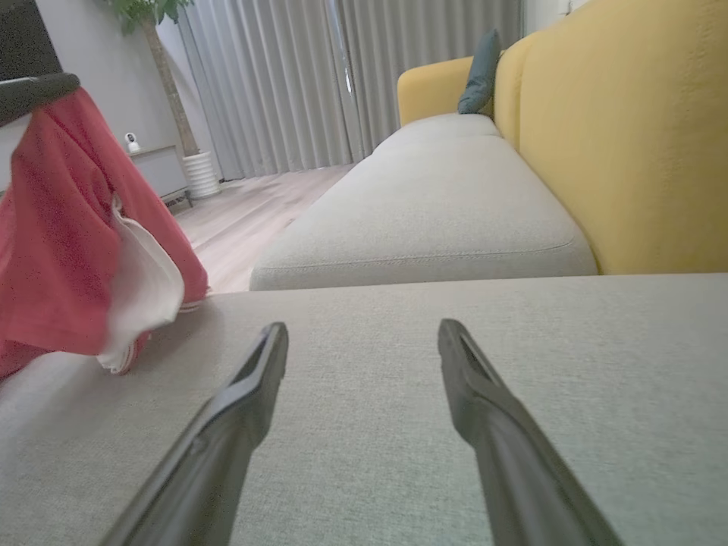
Let me know the depth of pixel (478,173). Give it in cm. No need to be exact. Leave out the unit. Answer: 85
how far away is pixel (459,74) from the camera in this shot
Give it in cm. No need to be exact. Leave out the unit. Answer: 242
what is distance of pixel (275,262) to the camera
Give it in cm. No need to be exact. Leave out the unit. Answer: 63
Which of pixel (39,189) and pixel (352,491) is at the greater distance from the camera? Answer: pixel (39,189)
Looking at this photo, what's the depth of pixel (578,29), in cm? No need to be exact. Leave out the unit. Answer: 72
Camera distance of pixel (425,142), in cm? No need to be exact. Leave out the unit. Answer: 144
What's the distance between pixel (39,189) and pixel (352,491), in cm? No need to be exact. Leave out the unit. Answer: 31
